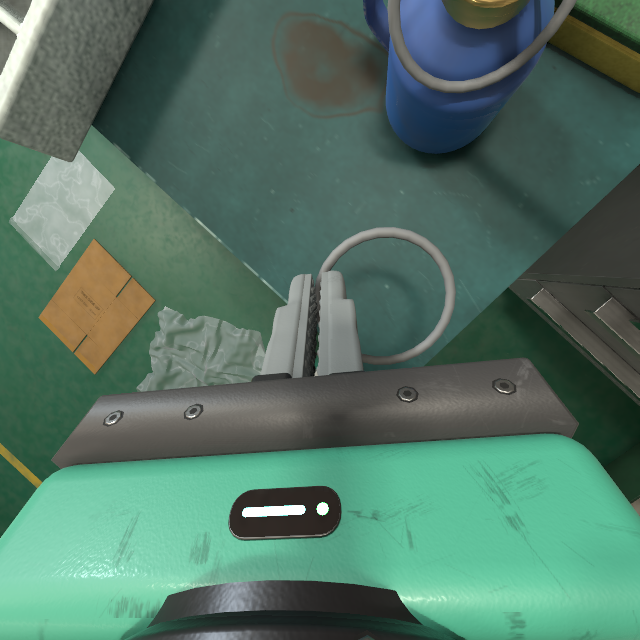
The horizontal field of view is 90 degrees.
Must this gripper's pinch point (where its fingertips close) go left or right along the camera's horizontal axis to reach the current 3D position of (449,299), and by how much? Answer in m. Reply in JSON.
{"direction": "right", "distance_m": 0.066}

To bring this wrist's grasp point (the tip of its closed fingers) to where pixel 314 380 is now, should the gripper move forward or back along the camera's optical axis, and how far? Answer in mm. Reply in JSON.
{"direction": "back", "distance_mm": 85}

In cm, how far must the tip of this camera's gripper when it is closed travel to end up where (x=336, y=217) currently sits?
11.1

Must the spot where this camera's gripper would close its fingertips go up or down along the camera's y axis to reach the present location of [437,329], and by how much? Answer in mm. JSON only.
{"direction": "down", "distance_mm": 21}

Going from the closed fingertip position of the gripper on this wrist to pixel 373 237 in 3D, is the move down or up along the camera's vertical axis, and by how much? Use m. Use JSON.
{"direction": "up", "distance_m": 0.024}

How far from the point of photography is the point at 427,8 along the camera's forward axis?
14.5 cm

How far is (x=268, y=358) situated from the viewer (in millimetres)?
108

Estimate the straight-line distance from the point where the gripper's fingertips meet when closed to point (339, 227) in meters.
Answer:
0.107

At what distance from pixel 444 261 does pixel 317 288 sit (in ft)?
0.209

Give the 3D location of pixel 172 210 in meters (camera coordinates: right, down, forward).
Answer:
(-0.544, -0.404, 1.167)

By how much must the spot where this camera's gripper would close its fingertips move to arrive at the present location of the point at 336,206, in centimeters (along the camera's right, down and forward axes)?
(1.3, -7.4, 8.7)

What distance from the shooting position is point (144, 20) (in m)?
0.251

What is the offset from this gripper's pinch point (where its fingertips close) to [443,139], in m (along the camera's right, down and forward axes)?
(0.080, -0.100, 0.040)

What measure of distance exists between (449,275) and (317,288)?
6.6 centimetres

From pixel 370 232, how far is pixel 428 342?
0.213 feet

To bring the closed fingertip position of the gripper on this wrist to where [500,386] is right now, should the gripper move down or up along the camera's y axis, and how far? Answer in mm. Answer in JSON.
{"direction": "down", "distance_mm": 30}

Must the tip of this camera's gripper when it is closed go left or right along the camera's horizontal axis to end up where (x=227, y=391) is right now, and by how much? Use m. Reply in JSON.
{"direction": "left", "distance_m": 0.023}

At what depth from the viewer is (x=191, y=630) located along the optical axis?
38 mm

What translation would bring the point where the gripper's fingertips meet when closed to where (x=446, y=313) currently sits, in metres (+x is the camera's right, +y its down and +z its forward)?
(0.065, 0.012, -0.002)

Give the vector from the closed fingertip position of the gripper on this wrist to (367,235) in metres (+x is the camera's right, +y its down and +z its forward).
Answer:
(0.023, -0.025, -0.011)
